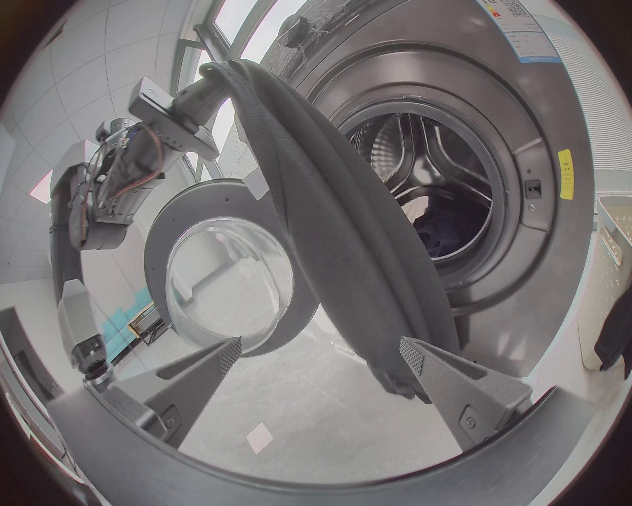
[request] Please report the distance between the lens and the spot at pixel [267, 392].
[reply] 0.55 meters
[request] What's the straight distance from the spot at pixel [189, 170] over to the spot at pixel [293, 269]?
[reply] 4.19 meters
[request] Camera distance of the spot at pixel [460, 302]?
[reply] 0.25 meters
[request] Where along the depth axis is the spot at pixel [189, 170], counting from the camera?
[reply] 2.98 meters
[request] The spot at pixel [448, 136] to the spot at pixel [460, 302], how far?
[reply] 0.39 meters
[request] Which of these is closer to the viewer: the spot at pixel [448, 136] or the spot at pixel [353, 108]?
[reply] the spot at pixel [353, 108]
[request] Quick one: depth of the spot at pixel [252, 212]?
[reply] 0.34 meters
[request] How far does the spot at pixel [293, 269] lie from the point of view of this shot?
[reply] 0.39 meters
